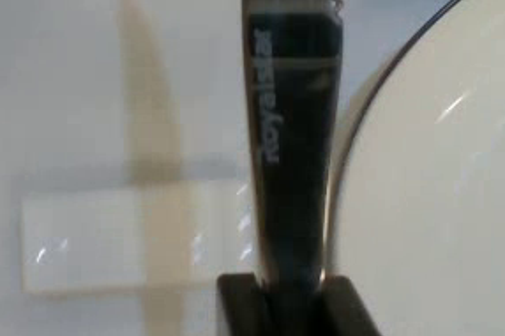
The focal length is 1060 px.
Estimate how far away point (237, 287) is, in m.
0.18
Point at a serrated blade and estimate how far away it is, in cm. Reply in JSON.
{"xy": [293, 29], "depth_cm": 16.2}
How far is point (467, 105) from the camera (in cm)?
32.4
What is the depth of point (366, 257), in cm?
32.2
